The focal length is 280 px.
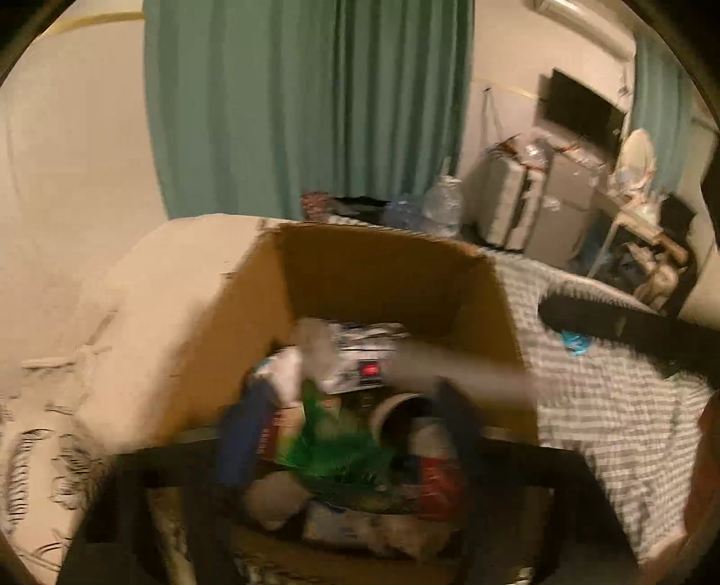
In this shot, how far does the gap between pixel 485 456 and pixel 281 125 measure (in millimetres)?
1256

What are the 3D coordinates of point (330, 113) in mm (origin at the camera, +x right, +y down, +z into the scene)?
(-132, -1332, 1560)

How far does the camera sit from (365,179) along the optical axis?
1945 millimetres

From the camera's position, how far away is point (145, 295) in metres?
0.375

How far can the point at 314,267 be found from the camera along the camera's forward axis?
0.283 metres

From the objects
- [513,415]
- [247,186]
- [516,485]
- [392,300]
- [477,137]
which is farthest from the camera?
[477,137]

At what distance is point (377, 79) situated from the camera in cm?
139.5

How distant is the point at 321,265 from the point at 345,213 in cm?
161.0

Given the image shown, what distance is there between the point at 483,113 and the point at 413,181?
746 millimetres

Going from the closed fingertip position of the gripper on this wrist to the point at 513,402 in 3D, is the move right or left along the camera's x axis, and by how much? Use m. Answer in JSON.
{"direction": "right", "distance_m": 0.116}

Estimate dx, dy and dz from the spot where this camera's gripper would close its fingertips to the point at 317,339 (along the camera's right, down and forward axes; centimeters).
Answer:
(-2.8, -0.6, 11.8)

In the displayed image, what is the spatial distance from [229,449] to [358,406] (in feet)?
0.636

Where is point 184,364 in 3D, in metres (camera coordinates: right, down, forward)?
(-0.103, 0.035, 0.148)

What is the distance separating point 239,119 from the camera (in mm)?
737

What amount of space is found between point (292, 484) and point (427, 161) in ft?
6.692

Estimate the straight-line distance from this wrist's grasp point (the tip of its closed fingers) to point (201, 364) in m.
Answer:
0.105

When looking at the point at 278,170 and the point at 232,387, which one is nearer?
the point at 232,387

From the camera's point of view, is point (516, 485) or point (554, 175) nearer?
point (516, 485)

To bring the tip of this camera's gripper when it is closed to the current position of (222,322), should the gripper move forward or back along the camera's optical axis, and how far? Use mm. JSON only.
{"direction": "forward", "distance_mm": 58}

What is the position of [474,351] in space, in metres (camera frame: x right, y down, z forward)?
(0.120, 0.042, 0.244)

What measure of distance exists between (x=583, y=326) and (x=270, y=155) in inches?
47.36

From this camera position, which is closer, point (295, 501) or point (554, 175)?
point (295, 501)

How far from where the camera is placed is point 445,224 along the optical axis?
1452 mm

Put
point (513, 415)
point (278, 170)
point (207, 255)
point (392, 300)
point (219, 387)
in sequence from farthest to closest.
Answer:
point (278, 170), point (207, 255), point (392, 300), point (219, 387), point (513, 415)

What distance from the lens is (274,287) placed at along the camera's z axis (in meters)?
0.275

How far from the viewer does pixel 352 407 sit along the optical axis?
0.255 m

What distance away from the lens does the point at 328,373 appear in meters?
0.235
